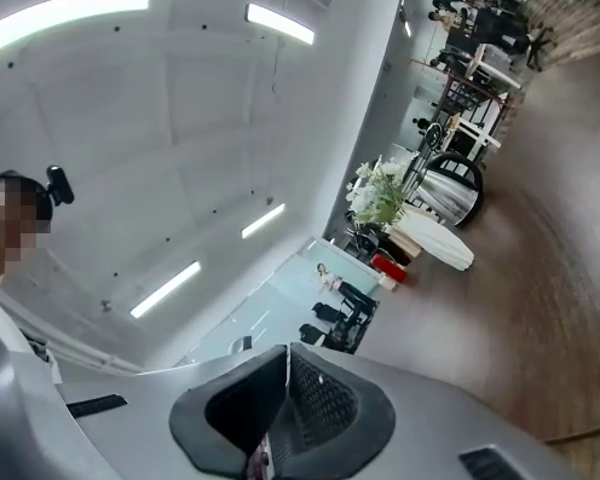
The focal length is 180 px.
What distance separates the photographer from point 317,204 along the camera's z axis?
4475 millimetres

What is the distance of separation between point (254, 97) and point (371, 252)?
3.12 meters

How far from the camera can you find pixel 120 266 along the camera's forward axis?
198.5cm

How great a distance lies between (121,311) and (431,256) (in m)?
3.67

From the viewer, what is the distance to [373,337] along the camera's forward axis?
2.165 ft

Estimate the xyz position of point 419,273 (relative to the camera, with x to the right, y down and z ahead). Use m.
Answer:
(0.475, 0.127, 0.654)

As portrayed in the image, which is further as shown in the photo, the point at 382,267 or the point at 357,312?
the point at 357,312

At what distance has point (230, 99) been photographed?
229.0 cm

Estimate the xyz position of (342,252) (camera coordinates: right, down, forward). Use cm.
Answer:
(108.9, 29.9, 456.7)

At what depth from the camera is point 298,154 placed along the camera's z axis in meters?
3.90

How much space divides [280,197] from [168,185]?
8.972 ft

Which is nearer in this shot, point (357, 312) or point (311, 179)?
point (357, 312)

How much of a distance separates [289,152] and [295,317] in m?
3.52

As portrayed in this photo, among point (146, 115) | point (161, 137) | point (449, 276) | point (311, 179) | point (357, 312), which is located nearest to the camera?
point (449, 276)

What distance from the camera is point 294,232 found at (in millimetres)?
4827

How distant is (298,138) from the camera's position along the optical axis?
12.098 ft

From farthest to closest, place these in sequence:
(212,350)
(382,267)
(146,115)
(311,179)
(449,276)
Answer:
(311,179)
(212,350)
(146,115)
(382,267)
(449,276)

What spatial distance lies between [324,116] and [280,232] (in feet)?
9.19

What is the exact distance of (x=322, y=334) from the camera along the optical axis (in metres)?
2.55

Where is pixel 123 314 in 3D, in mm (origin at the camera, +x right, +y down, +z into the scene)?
(-2738, 1123, 1975)

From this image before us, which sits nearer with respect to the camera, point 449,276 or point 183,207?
point 449,276

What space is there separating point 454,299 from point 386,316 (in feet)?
1.35

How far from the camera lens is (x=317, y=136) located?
11.528 ft
